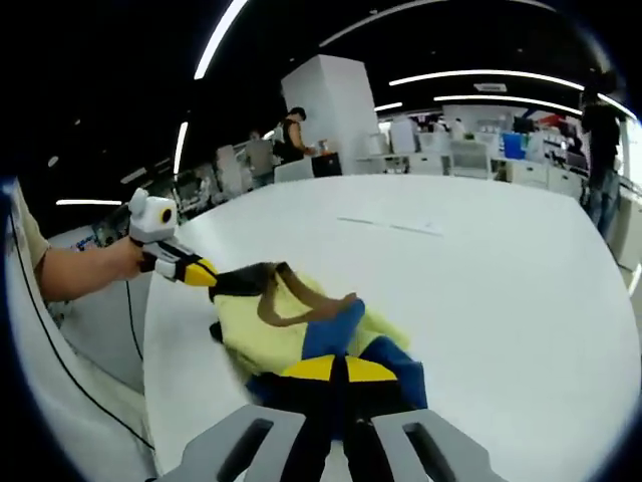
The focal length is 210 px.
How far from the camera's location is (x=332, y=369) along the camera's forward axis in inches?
3.65

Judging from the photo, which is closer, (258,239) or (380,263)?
(380,263)

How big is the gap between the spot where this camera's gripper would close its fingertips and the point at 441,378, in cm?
10.6

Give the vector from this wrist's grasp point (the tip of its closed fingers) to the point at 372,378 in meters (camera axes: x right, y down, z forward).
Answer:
(0.007, -0.001, -0.045)

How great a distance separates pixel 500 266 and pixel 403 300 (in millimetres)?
171

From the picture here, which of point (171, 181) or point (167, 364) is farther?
point (171, 181)

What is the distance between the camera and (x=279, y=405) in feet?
0.202

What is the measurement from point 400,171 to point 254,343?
280.7cm

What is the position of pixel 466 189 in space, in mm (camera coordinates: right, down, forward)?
(473, -236, 608)

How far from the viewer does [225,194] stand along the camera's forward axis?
500.7 cm

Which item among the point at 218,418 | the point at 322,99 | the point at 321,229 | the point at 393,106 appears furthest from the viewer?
the point at 393,106

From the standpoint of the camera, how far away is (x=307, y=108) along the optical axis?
2641 mm

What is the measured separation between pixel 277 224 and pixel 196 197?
5421 mm

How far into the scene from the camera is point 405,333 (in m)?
0.205

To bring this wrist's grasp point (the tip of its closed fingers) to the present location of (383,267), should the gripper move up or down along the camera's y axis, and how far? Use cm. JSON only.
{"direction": "up", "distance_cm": 3.8}

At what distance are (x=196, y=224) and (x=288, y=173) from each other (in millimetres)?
1028

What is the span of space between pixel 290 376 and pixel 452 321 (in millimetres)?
194

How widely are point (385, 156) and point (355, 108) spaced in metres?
1.052

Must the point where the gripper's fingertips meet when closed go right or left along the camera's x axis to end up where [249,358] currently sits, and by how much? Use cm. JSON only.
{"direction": "left", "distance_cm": 8.5}

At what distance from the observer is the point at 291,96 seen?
2699 mm

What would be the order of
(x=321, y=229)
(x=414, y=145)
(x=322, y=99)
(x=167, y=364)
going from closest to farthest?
(x=167, y=364), (x=321, y=229), (x=414, y=145), (x=322, y=99)

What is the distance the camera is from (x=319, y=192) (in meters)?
0.970

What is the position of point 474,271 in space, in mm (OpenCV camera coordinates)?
(210, 22, 260)

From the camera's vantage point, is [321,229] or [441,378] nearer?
[441,378]

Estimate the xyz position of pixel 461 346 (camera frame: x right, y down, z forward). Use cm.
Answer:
(13.1, 9.0, 17.0)

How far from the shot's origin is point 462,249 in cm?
31.5

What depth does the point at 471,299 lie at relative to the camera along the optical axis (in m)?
0.218
